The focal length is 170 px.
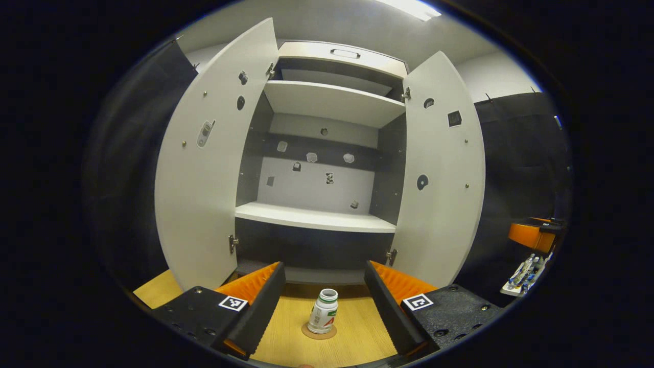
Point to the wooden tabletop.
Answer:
[357,338]

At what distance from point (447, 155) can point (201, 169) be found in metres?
0.48

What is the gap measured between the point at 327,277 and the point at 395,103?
0.66 meters

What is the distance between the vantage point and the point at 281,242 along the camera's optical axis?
24.12 inches

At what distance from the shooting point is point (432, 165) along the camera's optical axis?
0.33 metres

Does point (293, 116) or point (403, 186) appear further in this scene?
point (293, 116)

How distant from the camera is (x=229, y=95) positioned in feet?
0.78

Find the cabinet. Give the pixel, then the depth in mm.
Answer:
(327, 153), 677 mm

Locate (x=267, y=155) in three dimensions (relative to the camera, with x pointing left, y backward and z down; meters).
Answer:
(0.245, -0.646, -0.150)

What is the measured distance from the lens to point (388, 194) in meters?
0.56

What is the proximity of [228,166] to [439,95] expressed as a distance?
21.76 inches

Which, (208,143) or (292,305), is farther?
(292,305)

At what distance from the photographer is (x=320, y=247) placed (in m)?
0.63

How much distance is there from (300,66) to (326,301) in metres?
0.80

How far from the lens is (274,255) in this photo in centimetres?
49.9

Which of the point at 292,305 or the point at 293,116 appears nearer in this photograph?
the point at 292,305

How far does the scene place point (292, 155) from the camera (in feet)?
2.16

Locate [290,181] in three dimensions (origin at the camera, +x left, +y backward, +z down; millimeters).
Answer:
(146, -667, -23)

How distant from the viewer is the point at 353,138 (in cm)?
68.8

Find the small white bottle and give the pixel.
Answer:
(323,318)
